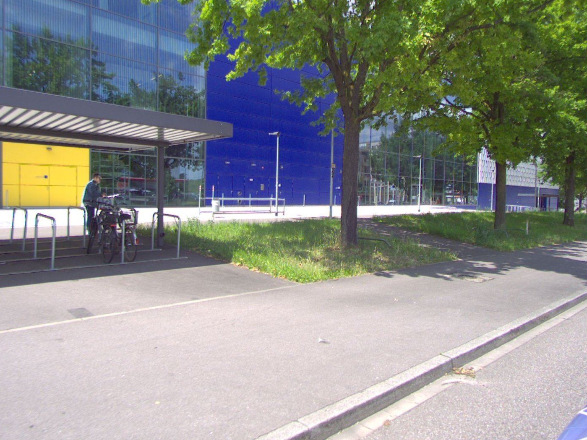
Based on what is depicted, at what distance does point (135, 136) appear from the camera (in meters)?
8.67

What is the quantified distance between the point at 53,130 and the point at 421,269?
7.92m

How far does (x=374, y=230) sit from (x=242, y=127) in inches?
625

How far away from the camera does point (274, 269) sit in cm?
757

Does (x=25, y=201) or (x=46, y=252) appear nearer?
(x=46, y=252)

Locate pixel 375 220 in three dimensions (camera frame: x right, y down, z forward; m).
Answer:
(3.93, 0.01, 20.62)

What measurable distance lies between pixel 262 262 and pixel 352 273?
171 centimetres

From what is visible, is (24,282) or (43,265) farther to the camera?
(43,265)

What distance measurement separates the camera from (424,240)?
46.9ft

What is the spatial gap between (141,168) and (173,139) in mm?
32408

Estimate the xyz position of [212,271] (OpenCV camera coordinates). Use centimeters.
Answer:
(-146, 89, 743)

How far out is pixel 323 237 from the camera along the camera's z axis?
13231 millimetres

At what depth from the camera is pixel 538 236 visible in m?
18.4

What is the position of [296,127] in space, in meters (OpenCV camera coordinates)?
(0.17, -6.99, 32.52)

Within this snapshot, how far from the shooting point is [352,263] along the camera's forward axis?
29.7ft

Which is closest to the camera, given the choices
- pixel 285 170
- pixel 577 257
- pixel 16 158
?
pixel 577 257

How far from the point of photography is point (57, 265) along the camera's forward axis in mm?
6995

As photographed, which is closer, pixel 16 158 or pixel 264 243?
pixel 264 243

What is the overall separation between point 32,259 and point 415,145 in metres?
65.1

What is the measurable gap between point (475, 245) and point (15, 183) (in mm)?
20455

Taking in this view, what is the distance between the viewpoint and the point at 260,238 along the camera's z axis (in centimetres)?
1169

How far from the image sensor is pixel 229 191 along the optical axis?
2808 centimetres

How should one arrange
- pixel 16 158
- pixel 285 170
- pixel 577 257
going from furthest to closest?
pixel 285 170, pixel 16 158, pixel 577 257
